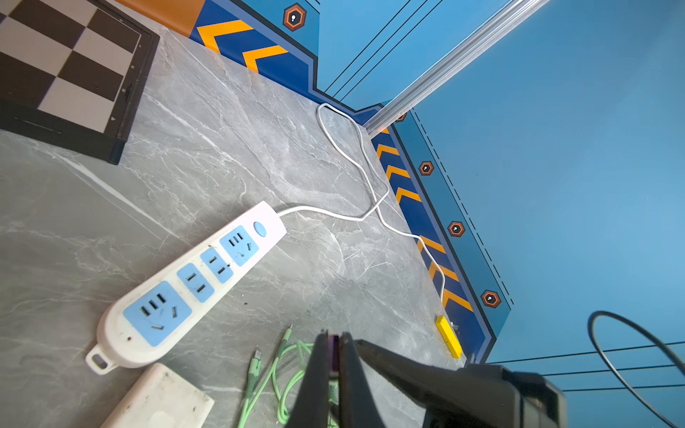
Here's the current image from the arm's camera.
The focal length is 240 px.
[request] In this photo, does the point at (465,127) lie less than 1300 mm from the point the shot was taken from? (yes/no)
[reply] Yes.
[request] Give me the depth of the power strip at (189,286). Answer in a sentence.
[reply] It's about 207 mm away.
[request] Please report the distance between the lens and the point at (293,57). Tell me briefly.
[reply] Approximately 513 mm.
